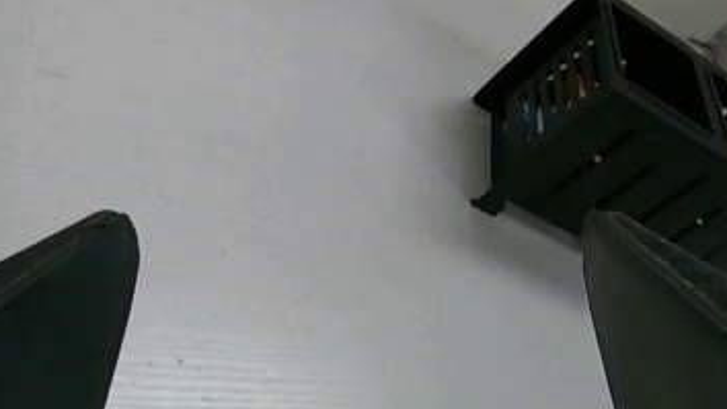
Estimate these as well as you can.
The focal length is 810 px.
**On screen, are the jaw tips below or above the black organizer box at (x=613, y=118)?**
below

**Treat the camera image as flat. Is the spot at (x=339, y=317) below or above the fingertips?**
below

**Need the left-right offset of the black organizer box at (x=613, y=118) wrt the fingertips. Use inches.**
right 5.4

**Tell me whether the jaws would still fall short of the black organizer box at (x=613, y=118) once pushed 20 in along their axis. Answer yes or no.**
no

